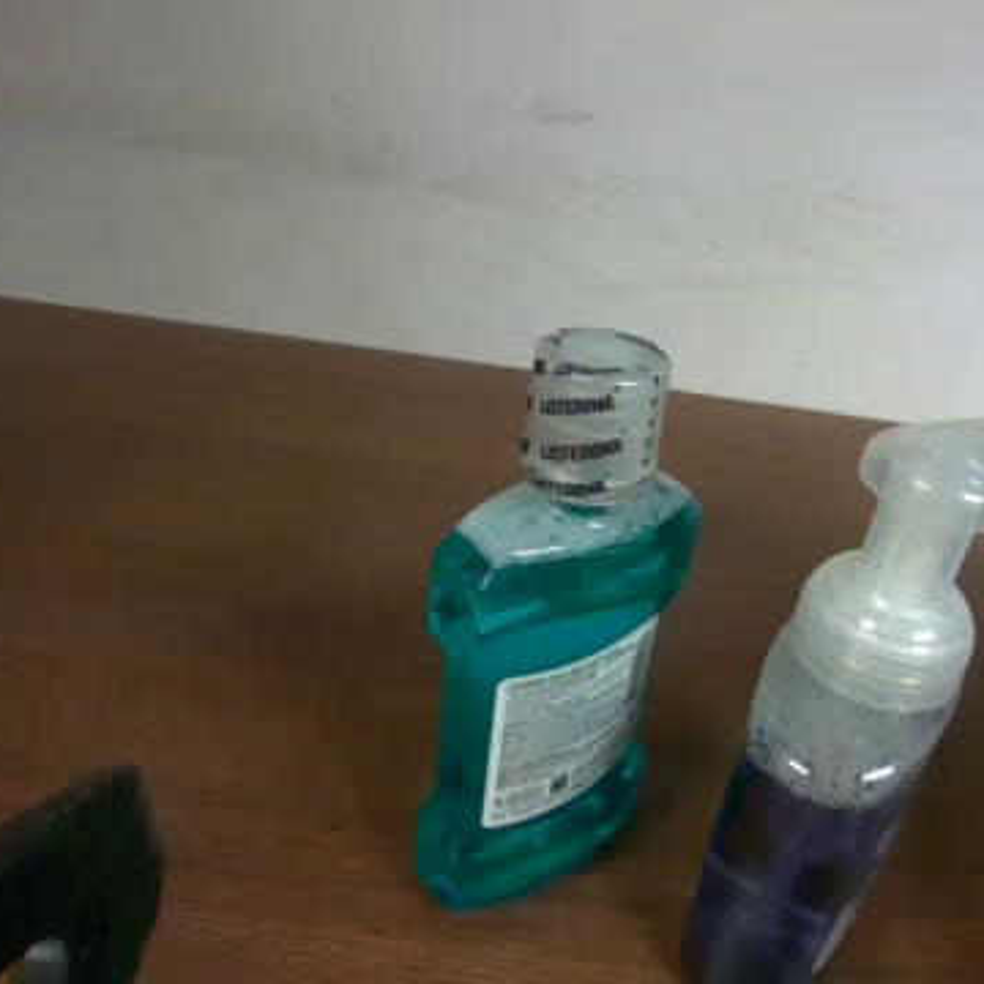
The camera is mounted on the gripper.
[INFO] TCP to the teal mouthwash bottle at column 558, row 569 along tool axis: 105mm
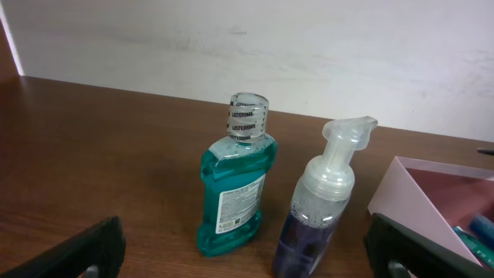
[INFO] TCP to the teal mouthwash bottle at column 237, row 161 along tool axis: 106mm
